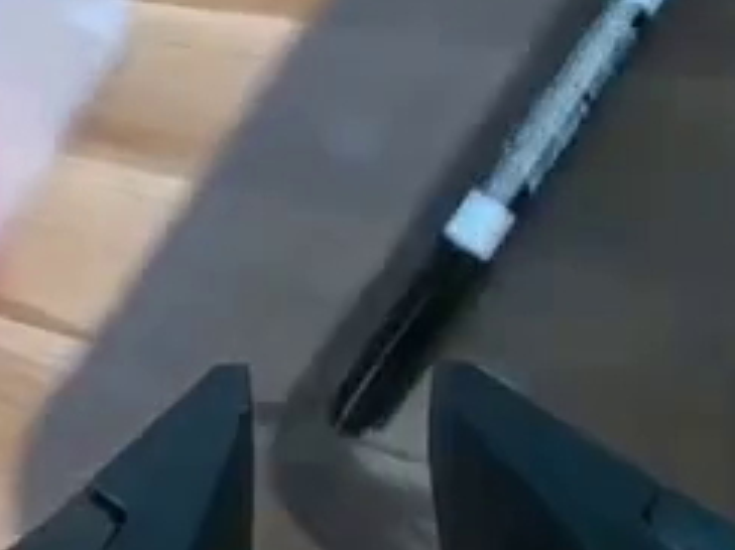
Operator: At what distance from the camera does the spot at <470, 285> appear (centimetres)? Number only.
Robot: 21.6
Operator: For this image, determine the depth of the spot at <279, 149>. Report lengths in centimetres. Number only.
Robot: 16.2
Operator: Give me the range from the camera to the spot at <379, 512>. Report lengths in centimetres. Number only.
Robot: 21.9
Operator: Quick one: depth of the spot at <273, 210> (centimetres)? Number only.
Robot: 17.3
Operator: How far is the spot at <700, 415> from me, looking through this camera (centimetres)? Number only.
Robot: 20.2
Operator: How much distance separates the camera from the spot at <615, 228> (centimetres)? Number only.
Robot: 20.9
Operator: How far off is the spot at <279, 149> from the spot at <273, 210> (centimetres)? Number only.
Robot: 1.5
